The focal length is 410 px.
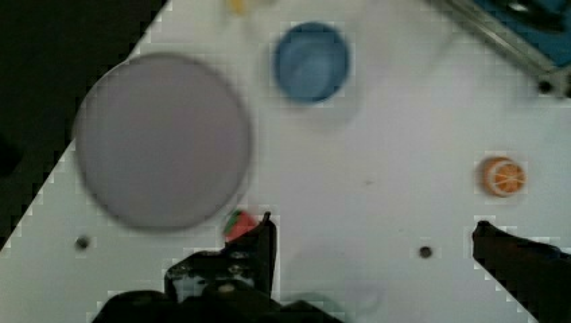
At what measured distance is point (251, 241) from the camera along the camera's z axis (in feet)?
0.433

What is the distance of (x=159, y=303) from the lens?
9.5cm

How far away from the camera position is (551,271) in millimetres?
121

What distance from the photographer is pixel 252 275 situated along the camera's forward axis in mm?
113

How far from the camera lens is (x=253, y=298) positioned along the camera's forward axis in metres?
0.098

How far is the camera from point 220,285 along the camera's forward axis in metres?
0.103

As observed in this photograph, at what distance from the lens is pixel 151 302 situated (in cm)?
9.4
